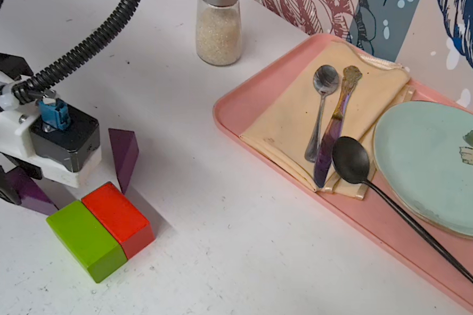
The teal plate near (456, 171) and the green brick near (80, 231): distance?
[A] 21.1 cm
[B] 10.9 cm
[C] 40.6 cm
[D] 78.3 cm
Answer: [C]
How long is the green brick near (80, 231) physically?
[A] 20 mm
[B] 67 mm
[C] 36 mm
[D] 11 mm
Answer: [B]
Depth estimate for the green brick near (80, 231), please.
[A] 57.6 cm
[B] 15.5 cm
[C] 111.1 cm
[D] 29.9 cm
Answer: [D]
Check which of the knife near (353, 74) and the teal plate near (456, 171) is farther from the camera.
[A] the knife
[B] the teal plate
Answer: [A]
